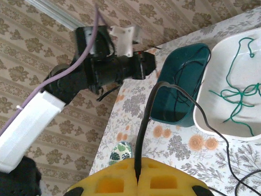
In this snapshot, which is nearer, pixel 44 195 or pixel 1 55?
pixel 44 195

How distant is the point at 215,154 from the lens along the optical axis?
0.388 m

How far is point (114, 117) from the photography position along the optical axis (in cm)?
82.3

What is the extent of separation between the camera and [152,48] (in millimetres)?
842

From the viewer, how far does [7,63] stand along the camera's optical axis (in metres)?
0.707

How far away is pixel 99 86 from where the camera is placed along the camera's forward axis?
0.368m

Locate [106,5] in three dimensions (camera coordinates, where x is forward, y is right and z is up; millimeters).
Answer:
(678, -93, 359)

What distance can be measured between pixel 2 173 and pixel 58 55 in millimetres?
599

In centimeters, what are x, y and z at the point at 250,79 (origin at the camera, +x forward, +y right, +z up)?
(39.1, 27.9, 4.3)

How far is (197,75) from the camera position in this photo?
1.721 ft

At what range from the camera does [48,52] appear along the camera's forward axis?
0.793m

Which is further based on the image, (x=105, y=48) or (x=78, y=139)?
(x=78, y=139)

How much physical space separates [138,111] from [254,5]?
49.7 cm

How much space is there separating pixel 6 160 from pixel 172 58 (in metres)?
0.512

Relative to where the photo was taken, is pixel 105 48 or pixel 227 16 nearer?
pixel 105 48

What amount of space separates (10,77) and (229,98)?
2.593 feet

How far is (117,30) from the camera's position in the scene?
16.05 inches

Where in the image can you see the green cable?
(238, 98)
